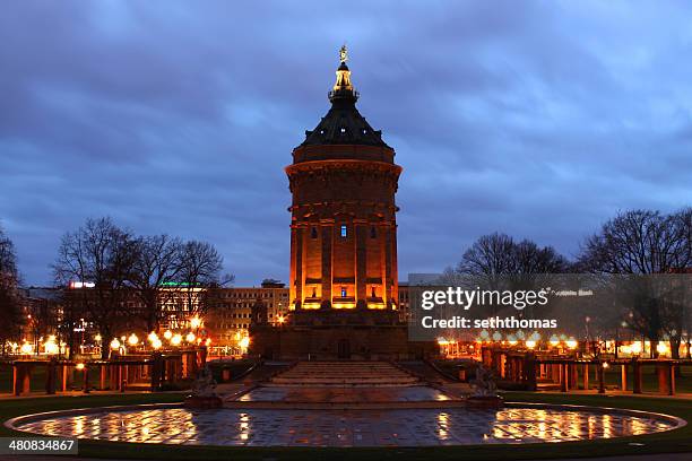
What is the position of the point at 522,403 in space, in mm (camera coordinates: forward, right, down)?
(43688, 9110, 8935)

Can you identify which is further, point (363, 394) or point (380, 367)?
point (380, 367)

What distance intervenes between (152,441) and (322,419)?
9417 millimetres

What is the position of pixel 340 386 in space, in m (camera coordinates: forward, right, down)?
(59.00, -0.35, 10.89)

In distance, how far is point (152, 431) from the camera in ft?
103

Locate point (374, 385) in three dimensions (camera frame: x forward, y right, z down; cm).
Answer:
(6016, 204, 1102)

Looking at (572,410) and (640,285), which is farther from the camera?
(640,285)

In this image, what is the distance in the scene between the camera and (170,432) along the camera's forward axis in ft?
101

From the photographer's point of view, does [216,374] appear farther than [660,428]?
Yes

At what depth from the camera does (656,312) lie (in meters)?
79.8

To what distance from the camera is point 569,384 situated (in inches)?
2394

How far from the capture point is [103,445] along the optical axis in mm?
26281

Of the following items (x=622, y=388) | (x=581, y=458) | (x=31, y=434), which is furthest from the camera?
(x=622, y=388)

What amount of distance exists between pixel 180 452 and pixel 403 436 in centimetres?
840

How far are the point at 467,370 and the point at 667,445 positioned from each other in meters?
47.1

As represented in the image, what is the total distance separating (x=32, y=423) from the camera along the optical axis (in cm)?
3416

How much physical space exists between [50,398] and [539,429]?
97.6ft

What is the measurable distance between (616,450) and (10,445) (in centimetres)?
1800

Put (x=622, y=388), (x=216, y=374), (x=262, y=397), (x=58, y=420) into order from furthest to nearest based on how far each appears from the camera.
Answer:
(x=216, y=374) → (x=622, y=388) → (x=262, y=397) → (x=58, y=420)

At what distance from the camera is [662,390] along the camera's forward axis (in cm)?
5334

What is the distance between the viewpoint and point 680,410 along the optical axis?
39.4 m

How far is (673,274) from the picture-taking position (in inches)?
3120

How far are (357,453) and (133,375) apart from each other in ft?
147
